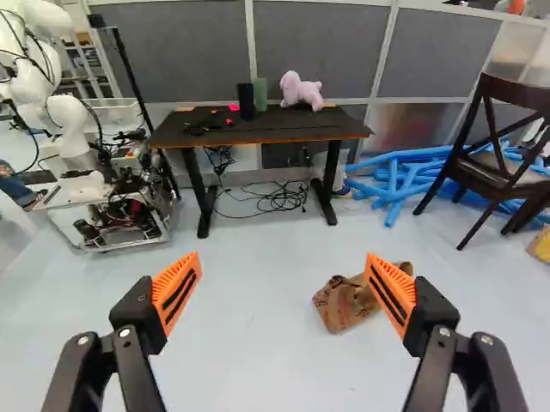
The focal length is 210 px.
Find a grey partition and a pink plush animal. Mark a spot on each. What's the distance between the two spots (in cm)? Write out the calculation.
Grey partition: pixel (318, 51), depth: about 119.5 cm
Pink plush animal: pixel (301, 91), depth: about 122.2 cm
Difference in the image plane: about 24.1 cm
Depth difference = 122.2 - 119.5 = 2.7 cm
Distance = sqrt(difference in the image plane^2 + depth difference^2) = sqrt(24.1^2 + 2.7^2) = 24.3 cm
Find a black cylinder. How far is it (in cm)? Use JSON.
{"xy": [247, 102], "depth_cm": 108.5}
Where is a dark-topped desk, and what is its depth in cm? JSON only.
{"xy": [259, 130], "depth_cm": 101.3}
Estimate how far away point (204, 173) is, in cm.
169.8
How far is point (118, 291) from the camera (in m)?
1.066
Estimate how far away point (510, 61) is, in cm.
136.8
